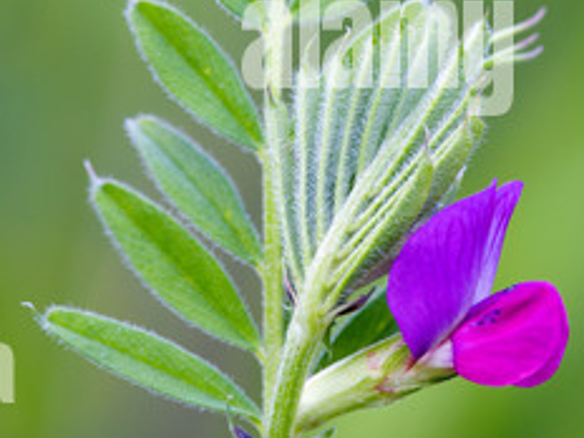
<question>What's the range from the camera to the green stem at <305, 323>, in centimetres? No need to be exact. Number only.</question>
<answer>21</answer>
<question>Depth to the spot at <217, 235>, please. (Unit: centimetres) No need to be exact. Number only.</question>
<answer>23</answer>
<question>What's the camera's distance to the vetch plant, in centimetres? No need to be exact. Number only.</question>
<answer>21</answer>
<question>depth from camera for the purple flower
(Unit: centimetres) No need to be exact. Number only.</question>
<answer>22</answer>
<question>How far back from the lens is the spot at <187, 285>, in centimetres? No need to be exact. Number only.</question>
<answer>23</answer>
